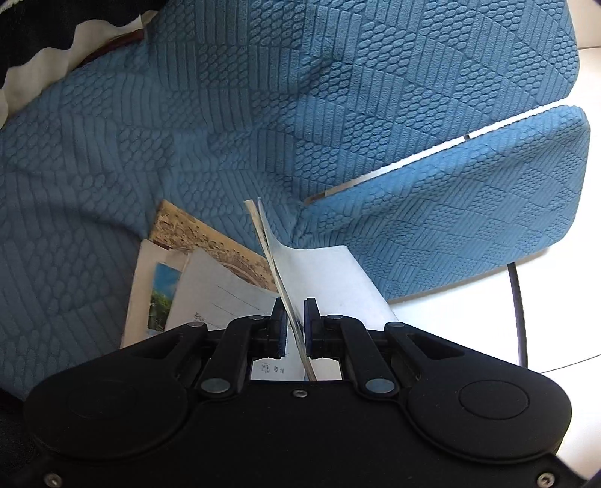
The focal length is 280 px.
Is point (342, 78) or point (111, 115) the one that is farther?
point (342, 78)

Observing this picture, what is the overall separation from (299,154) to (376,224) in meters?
0.17

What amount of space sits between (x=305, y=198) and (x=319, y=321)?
0.34 m

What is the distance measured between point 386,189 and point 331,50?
0.20 meters

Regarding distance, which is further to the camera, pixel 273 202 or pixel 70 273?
pixel 273 202

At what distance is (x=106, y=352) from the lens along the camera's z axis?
0.16m

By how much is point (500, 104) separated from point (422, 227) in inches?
9.62

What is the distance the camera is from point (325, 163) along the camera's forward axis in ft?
1.27

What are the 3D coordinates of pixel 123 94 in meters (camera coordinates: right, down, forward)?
(-0.177, -0.143, 0.211)

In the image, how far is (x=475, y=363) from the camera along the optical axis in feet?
0.20

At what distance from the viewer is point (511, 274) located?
57.4 cm

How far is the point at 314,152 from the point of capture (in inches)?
15.00

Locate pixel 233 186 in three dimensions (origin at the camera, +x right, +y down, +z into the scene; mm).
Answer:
(-83, -61, 332)

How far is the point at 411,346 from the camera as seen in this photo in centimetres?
7.7

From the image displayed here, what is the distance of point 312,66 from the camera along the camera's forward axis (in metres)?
0.29

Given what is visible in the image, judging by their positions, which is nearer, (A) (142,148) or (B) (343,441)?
(B) (343,441)

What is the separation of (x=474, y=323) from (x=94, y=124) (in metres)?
0.81

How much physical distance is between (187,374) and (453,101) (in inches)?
14.87

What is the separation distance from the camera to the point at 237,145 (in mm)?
341

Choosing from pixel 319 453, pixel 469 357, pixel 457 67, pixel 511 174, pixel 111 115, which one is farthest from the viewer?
pixel 511 174

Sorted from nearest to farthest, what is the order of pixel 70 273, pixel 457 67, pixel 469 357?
1. pixel 469 357
2. pixel 70 273
3. pixel 457 67

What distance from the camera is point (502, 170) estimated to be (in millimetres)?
329

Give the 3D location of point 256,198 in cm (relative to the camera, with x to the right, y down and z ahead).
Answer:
(-5.9, -5.0, 36.2)
